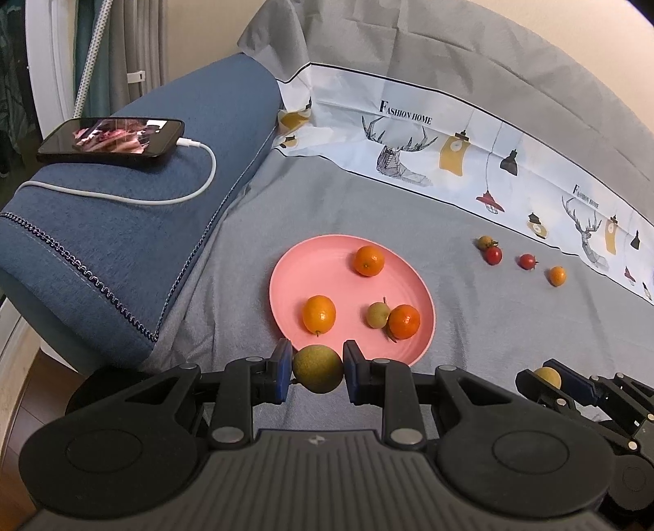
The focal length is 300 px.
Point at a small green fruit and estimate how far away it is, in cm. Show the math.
Position in the image: (377, 315)
Edges: (366, 321), (390, 309)
Size in the image = √((390 − 366)² + (321 − 309)²) = 27 px
Physical size ≈ 2.9 cm
Depth = focal length × physical size / size in the image = 300 × 2.9 / 27 = 32.2 cm
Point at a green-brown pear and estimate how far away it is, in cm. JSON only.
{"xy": [318, 369], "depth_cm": 12.8}
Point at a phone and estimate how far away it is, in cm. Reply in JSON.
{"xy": [110, 141], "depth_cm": 21.5}
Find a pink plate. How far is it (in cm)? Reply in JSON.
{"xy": [327, 262], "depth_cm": 38.7}
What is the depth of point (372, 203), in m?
0.50
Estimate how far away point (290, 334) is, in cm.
30.5
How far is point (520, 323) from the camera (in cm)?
38.8
